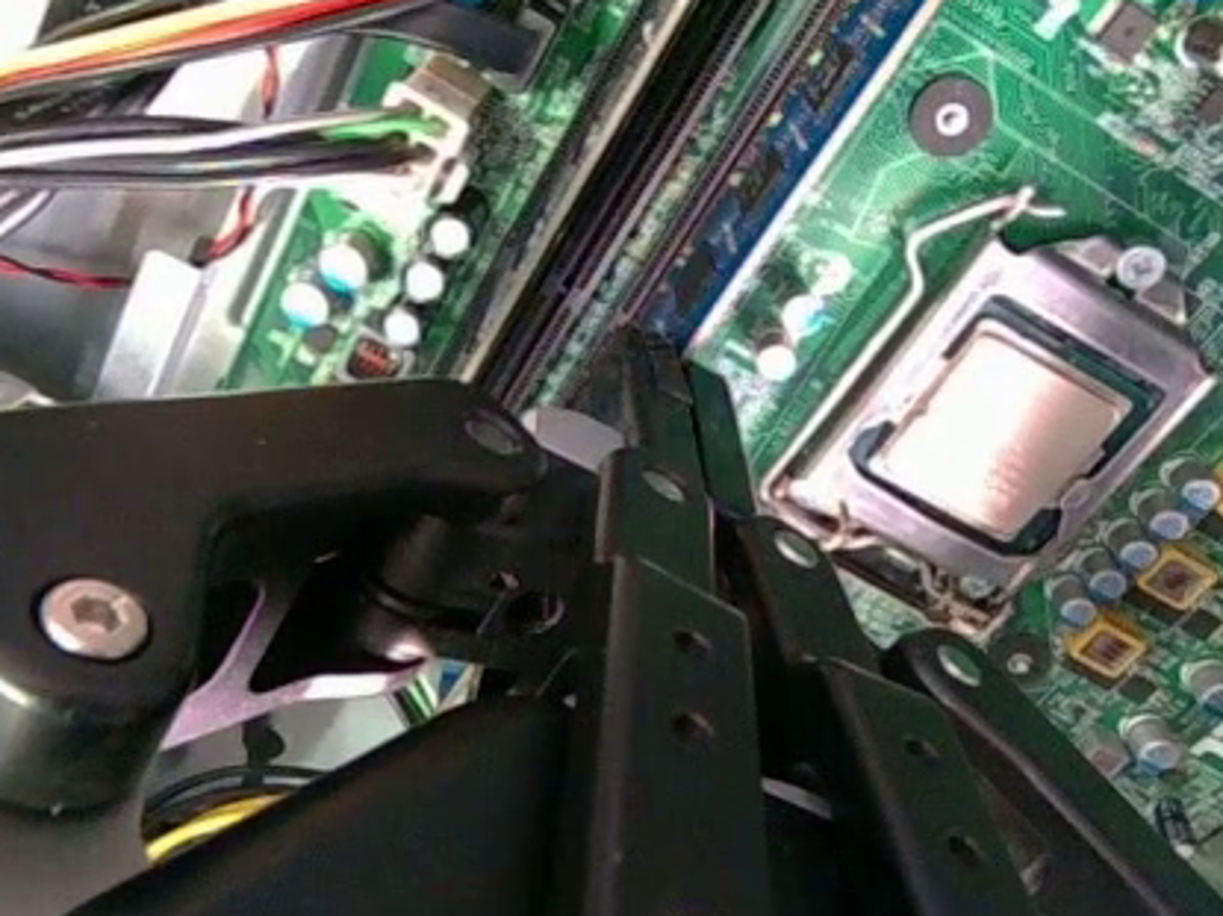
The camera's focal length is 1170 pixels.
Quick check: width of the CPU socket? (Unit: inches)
2.6 inches.
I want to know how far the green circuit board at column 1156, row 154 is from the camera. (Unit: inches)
6.8 inches.
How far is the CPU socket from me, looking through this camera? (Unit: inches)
7.7 inches.
